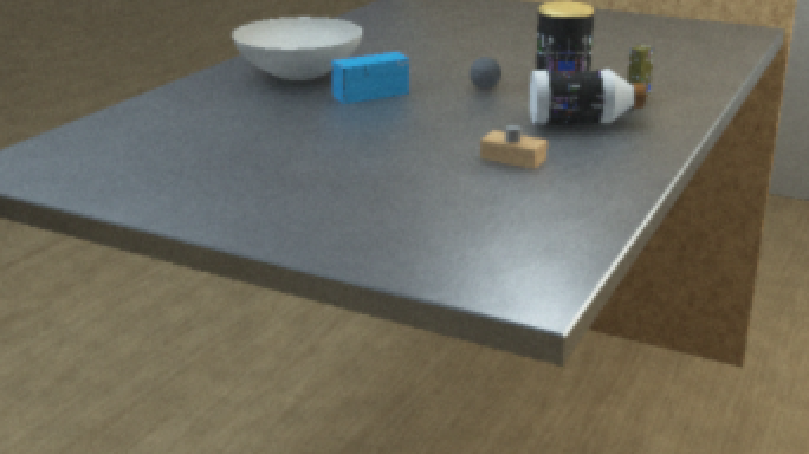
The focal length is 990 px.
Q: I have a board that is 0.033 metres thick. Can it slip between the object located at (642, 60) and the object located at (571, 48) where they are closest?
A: yep
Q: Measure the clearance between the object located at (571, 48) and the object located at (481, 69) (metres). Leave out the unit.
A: 0.048
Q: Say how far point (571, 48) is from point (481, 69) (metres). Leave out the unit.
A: 0.122
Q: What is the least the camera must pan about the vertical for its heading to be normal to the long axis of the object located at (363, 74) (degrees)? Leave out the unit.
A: 26
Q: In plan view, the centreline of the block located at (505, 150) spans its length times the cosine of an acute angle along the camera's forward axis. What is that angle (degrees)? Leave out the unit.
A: 59
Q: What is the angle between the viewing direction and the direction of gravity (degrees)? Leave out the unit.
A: 65
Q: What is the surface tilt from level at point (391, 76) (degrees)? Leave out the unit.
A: 90
